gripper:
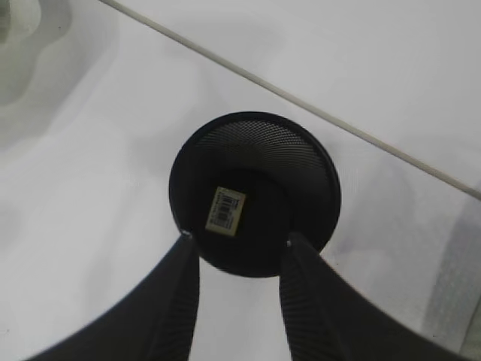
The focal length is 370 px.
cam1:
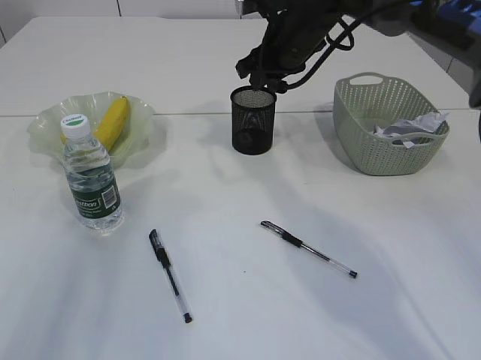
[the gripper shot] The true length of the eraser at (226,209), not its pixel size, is 0.032 metres.
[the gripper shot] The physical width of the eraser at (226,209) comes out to 0.022 metres.
